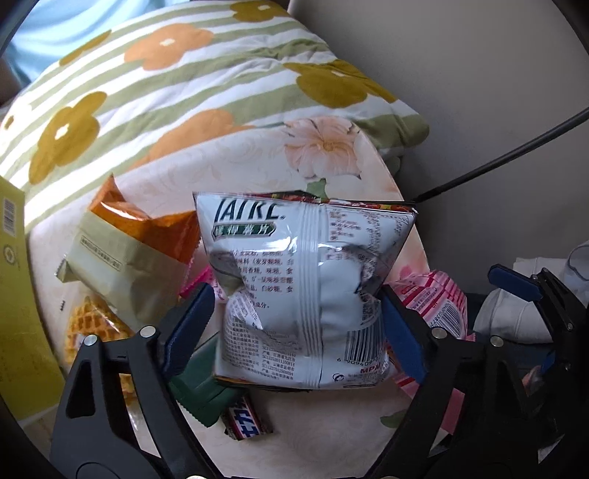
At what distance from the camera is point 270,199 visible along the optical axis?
95 mm

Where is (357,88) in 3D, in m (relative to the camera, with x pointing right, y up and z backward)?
(0.144, 0.320, -0.444)

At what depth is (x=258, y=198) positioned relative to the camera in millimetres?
95

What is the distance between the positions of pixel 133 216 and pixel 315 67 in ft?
1.965

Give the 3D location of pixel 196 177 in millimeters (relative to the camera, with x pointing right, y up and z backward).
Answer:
(-92, 46, -195)

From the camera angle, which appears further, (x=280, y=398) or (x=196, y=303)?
(x=280, y=398)

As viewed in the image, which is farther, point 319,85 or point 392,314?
point 319,85

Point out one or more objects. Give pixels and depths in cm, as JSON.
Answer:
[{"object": "puffy white chip bag", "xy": [305, 290], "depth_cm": 8.2}]

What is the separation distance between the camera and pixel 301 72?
462mm

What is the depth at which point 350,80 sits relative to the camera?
45.6cm

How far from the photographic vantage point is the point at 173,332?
68mm

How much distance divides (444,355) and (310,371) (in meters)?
0.063

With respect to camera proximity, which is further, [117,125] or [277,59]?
[277,59]

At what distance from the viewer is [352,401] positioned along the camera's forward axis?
0.520 ft

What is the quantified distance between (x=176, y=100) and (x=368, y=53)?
0.633 meters

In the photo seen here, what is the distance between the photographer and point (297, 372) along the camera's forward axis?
94 mm

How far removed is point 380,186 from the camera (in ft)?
0.730

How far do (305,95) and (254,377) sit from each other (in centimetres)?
49.4
